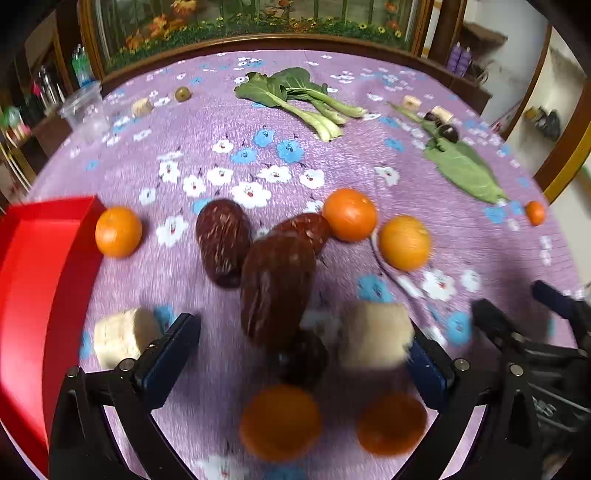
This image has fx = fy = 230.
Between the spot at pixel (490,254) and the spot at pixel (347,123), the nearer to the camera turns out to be the spot at pixel (490,254).
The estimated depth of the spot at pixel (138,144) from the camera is 193 mm.
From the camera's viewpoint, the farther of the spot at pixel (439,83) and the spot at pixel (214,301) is the spot at pixel (439,83).
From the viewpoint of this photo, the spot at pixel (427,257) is 116 mm away.
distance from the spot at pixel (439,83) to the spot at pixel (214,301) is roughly 685 mm
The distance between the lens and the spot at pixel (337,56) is 391 mm.
